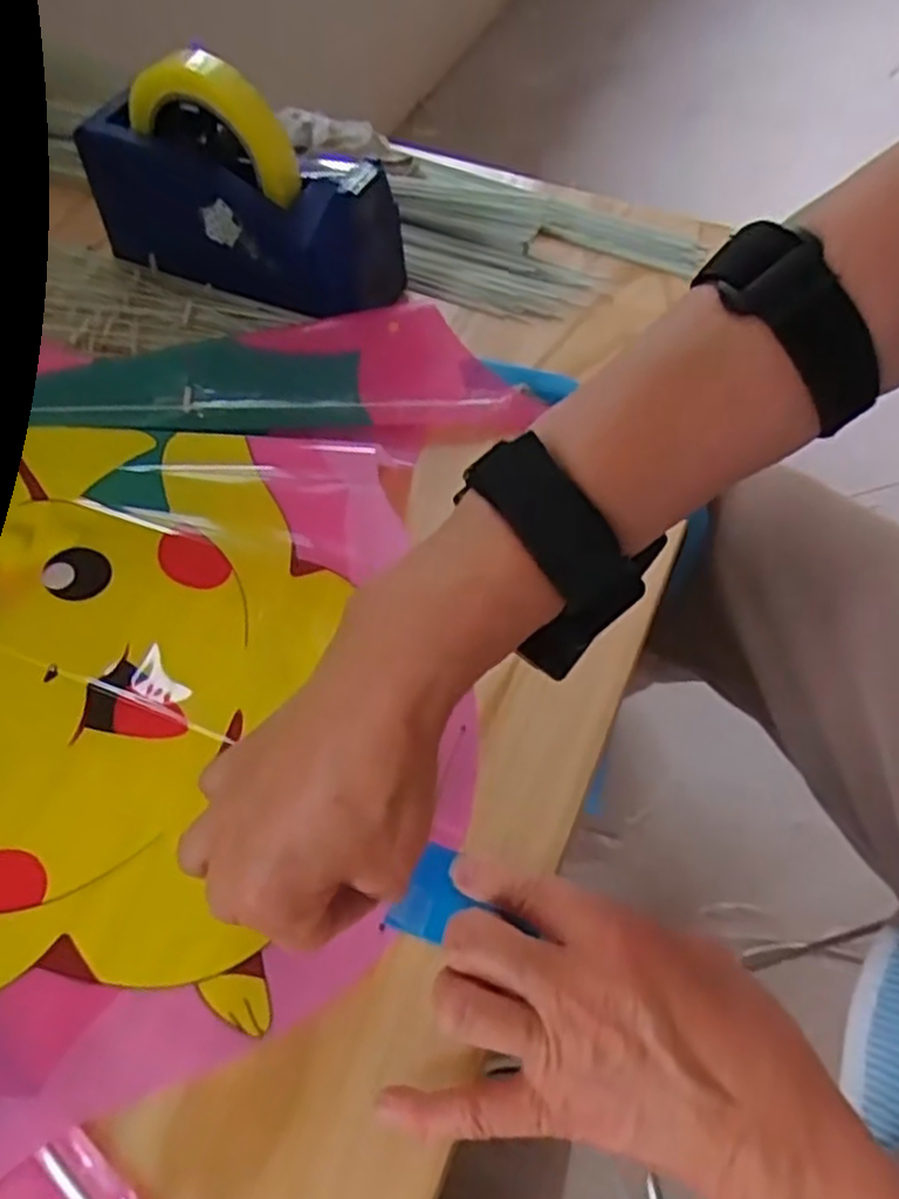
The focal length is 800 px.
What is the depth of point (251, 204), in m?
0.48
